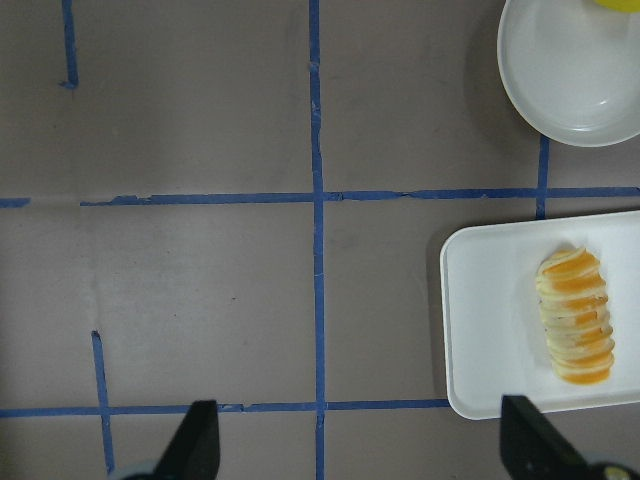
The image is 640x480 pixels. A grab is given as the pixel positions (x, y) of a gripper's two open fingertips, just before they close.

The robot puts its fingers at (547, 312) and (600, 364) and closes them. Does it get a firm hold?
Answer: No

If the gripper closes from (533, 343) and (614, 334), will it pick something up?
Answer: Yes

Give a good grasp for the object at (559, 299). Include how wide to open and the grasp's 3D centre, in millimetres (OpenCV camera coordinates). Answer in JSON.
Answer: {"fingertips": [[532, 323], [609, 304]], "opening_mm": 85, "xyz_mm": [268, 80, 500]}

